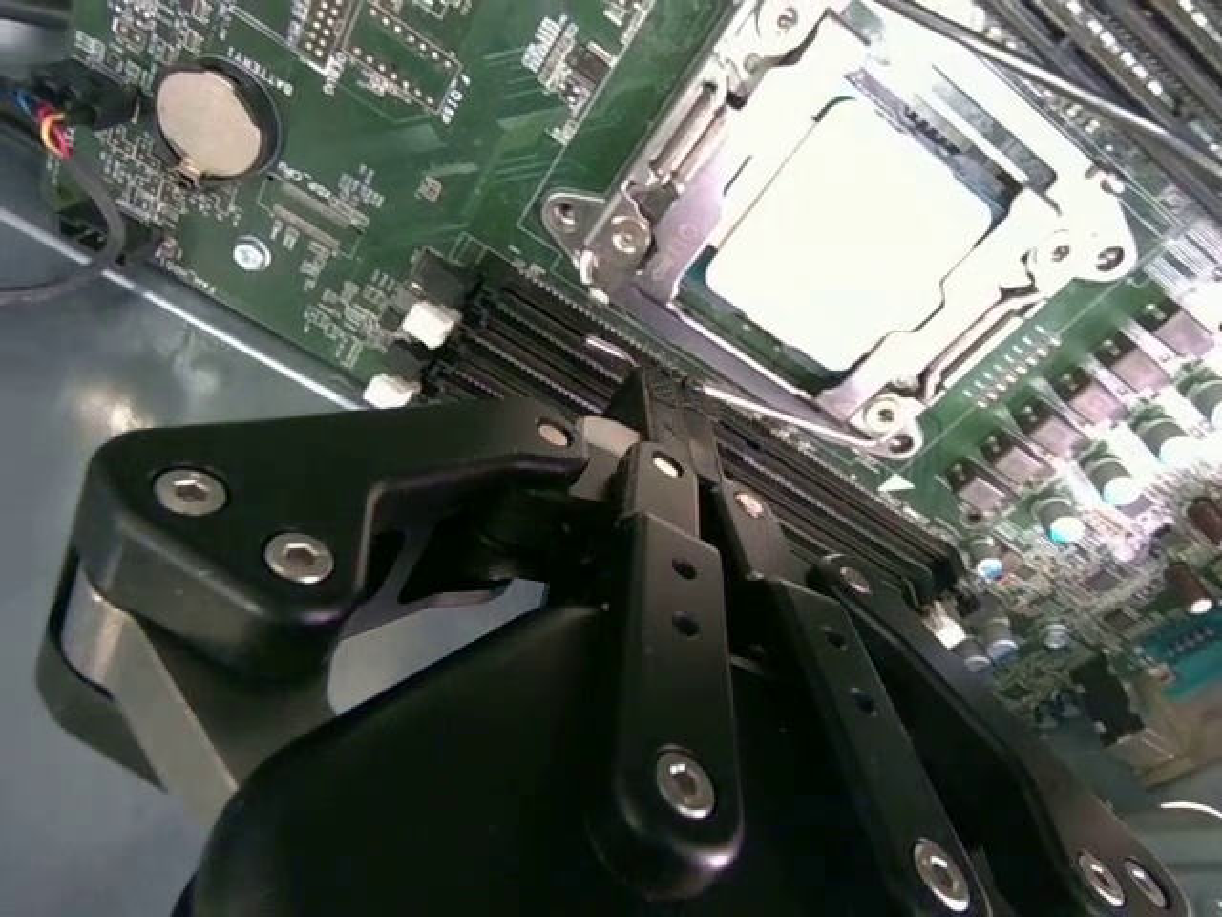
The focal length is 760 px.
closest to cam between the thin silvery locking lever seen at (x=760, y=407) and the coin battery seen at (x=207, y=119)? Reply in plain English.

That would be the coin battery.

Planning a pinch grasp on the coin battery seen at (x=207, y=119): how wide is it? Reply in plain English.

Around 2.3 centimetres, I'd say.

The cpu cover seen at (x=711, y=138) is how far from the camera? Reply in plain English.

About 13.7 centimetres.

